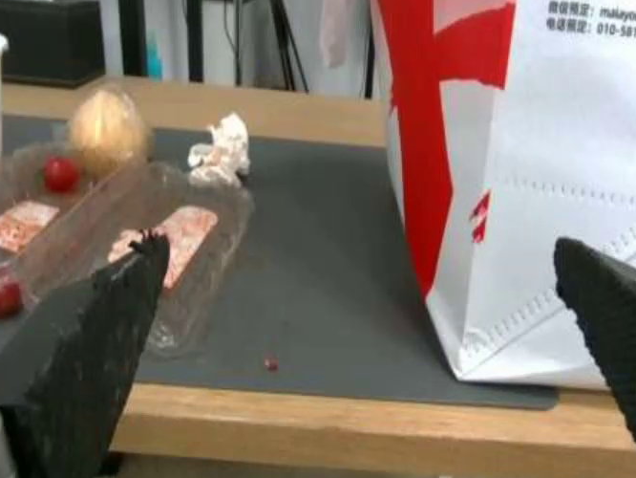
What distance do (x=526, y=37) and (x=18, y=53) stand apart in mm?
780

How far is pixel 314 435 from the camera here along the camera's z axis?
25.8cm

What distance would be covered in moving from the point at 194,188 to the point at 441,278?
0.274 m

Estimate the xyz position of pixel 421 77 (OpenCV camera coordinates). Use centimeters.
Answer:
(6.1, -7.1, 27.1)

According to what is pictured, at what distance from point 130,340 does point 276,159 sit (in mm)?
468

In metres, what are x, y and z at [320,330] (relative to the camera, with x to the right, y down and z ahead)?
(0.002, 0.046, 0.315)

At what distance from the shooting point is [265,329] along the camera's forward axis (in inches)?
12.29

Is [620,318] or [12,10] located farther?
[12,10]

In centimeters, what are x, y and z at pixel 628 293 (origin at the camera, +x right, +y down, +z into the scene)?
(6.4, 0.8, 9.4)

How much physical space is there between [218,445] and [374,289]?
150 mm

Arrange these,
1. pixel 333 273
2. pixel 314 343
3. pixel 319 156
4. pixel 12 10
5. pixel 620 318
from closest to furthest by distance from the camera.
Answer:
pixel 620 318 → pixel 314 343 → pixel 333 273 → pixel 319 156 → pixel 12 10

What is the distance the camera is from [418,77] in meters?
0.274

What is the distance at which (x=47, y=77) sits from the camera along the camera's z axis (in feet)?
2.467

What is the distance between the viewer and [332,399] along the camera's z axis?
0.267 metres

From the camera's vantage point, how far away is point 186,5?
59.36 inches

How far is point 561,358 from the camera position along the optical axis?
271mm

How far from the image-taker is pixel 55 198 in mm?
427

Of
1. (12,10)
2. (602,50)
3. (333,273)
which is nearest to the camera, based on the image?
(602,50)

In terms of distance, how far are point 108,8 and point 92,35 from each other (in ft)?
0.848

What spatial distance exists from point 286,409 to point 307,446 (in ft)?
0.066

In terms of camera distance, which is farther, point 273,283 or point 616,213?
point 273,283

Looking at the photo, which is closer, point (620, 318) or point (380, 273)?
point (620, 318)

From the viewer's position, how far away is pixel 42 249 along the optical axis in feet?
1.080
